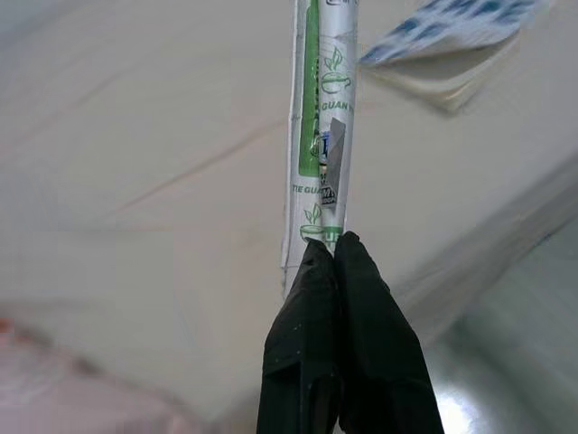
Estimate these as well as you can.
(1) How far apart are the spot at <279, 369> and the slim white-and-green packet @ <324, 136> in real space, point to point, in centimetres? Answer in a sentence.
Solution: Measured in 3D, the distance from the spot at <279, 369> to the slim white-and-green packet @ <324, 136> is 7.9 cm.
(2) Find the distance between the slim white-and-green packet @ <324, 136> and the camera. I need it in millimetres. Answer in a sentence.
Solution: Along the camera's viewing axis, the slim white-and-green packet @ <324, 136> is 121 mm out.
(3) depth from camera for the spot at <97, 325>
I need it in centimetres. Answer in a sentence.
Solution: Relative to the camera, the spot at <97, 325> sits at a depth of 37.0 cm.
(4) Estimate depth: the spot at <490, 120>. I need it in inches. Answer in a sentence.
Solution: In camera coordinates, the spot at <490, 120> has a depth of 15.6 in.
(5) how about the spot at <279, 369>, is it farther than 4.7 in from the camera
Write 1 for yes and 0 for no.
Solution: 0
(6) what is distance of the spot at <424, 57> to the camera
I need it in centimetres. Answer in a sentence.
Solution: Looking through the camera, the spot at <424, 57> is about 43.1 cm away.
